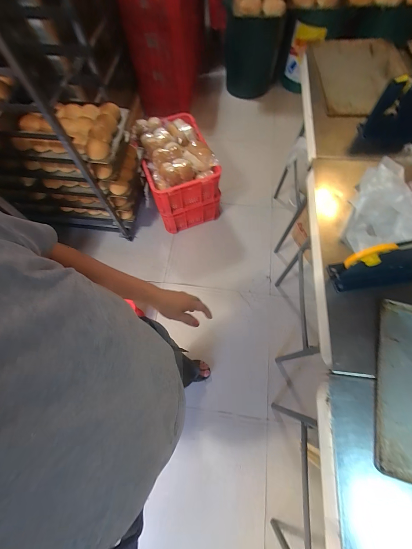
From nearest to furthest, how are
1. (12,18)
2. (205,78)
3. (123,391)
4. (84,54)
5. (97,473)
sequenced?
1. (97,473)
2. (123,391)
3. (12,18)
4. (84,54)
5. (205,78)

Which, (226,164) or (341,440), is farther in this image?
(226,164)

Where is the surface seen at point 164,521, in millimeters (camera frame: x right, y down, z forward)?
(-150, 899, 869)

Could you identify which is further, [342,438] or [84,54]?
[84,54]

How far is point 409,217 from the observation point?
21.88 inches

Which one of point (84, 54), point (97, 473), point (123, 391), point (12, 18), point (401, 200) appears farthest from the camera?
point (84, 54)

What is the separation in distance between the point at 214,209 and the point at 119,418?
1281 millimetres

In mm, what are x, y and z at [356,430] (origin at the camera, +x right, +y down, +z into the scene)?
(279, 289, 441)

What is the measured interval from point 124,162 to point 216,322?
882 millimetres

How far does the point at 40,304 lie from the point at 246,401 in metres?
1.07

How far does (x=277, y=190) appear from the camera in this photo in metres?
1.48

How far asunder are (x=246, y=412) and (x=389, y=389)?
72.9cm

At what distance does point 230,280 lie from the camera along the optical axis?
1.34 m

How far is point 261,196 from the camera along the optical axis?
1.51 meters

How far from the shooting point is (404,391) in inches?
18.09

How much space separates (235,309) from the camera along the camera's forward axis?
4.132 ft

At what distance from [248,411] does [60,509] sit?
105.1 centimetres

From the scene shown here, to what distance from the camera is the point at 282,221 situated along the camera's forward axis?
1451 mm

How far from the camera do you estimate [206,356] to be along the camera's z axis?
1182mm

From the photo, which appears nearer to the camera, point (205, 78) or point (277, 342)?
point (277, 342)

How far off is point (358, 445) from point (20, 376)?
539 millimetres

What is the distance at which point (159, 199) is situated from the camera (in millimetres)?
1197

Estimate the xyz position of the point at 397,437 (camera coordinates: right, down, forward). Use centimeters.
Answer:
(34.6, 29.4, 43.2)
